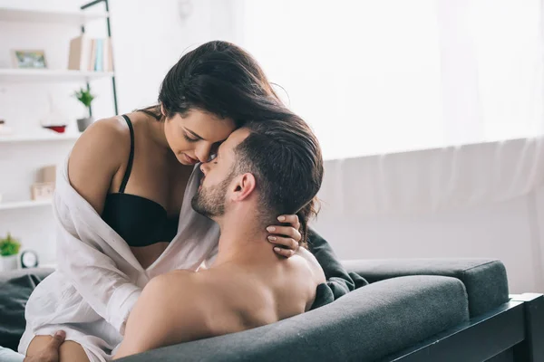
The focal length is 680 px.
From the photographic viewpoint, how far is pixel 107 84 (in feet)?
16.2

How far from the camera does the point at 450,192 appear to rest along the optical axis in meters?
3.65

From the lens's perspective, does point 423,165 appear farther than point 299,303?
Yes

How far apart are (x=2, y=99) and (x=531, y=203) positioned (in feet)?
10.7

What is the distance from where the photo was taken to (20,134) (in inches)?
174

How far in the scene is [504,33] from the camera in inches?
135

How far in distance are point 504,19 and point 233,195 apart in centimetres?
247

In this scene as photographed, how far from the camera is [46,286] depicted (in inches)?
74.5

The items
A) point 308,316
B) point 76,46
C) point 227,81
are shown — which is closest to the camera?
point 308,316

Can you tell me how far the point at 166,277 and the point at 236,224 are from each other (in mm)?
288

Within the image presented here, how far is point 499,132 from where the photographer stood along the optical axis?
11.5 feet

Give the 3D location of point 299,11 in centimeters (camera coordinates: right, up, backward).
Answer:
(18, 110, -439)

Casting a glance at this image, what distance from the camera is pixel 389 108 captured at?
395 cm

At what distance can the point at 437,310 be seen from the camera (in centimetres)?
154

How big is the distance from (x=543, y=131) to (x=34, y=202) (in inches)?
117

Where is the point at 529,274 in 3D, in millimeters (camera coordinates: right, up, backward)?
(1328, -485, -3496)

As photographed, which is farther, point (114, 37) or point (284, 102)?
point (114, 37)

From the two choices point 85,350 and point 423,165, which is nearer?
point 85,350

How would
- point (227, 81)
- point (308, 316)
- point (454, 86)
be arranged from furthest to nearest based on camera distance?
point (454, 86), point (227, 81), point (308, 316)

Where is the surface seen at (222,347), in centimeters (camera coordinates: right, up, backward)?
(-8, -27, -110)

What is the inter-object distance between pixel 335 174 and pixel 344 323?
115 inches

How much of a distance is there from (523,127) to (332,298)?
224 centimetres

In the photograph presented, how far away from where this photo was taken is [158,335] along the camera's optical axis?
1.19 meters
